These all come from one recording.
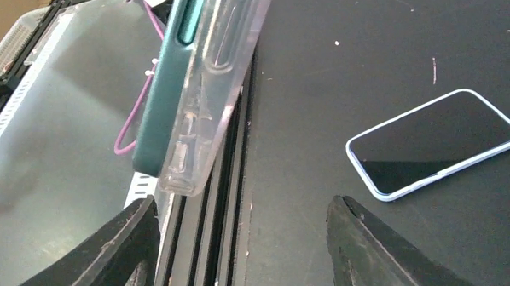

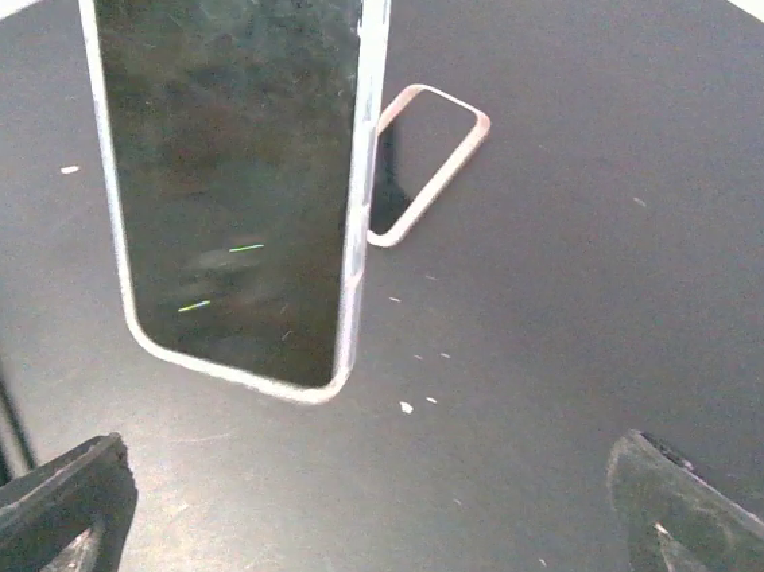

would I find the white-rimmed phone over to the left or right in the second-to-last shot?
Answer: right
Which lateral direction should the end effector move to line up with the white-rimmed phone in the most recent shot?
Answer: left
